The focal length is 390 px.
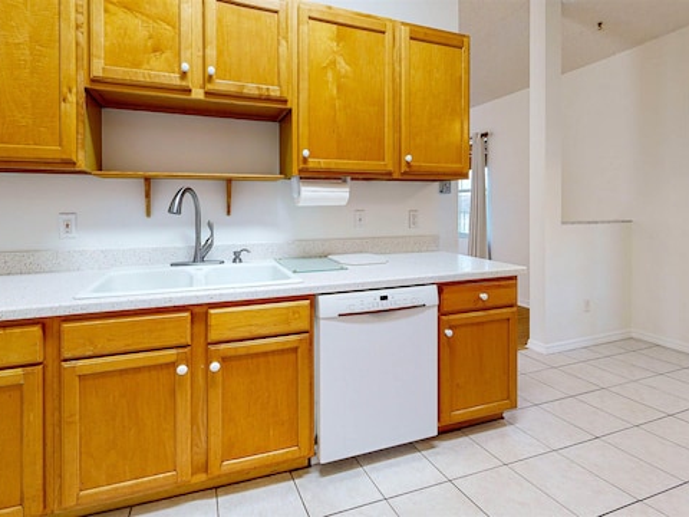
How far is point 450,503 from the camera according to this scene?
1.56 meters

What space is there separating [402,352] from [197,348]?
88 cm

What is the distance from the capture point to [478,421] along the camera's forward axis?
213 cm

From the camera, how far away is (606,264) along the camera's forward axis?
3.63 metres

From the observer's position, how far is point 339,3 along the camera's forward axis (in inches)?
85.9

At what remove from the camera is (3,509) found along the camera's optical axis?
3.75 feet

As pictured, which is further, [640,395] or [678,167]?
[678,167]

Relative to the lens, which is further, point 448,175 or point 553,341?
point 553,341

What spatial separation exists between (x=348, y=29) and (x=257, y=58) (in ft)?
1.61

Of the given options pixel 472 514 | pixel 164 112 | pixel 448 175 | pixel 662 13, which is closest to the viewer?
pixel 472 514

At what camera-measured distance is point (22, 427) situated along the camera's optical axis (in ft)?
3.77

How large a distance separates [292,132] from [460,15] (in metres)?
2.20

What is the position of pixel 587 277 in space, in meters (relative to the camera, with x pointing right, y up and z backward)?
(1.98, -0.16, -3.51)

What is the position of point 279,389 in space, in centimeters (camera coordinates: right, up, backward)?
(-26, -52, -153)

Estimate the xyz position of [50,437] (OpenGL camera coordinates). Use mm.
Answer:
(-969, -590, -1192)

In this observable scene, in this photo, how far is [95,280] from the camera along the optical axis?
5.06ft

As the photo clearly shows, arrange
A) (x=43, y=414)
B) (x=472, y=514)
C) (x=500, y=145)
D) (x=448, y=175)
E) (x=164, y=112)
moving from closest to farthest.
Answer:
(x=43, y=414) → (x=472, y=514) → (x=164, y=112) → (x=448, y=175) → (x=500, y=145)

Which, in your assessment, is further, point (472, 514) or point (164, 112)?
point (164, 112)

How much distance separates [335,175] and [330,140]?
0.18 meters

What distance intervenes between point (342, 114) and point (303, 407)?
136 centimetres

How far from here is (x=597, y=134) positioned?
4069mm

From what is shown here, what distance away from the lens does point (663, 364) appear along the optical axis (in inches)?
125

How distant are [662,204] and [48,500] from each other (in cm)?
446
